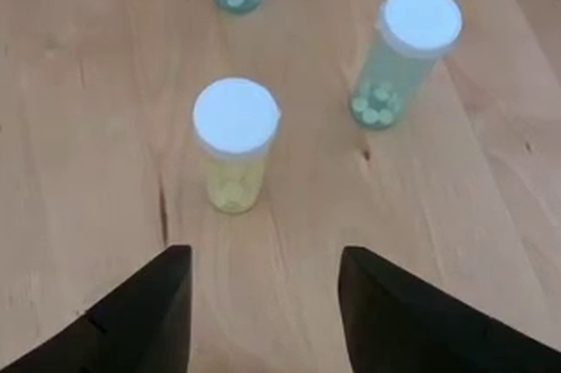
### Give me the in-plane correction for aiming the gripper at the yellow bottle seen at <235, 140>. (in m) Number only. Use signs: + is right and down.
-0.003, -0.007

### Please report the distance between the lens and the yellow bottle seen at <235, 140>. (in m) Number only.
0.178

